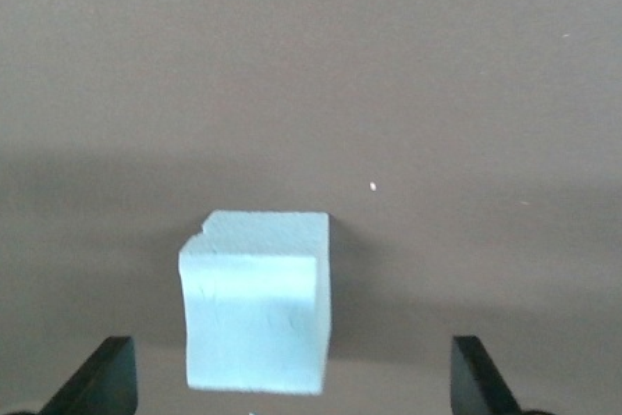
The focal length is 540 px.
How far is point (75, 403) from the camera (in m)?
0.116
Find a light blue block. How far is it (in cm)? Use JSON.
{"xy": [253, 273], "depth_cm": 22.0}
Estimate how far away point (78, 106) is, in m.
0.264
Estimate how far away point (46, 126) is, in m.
0.268
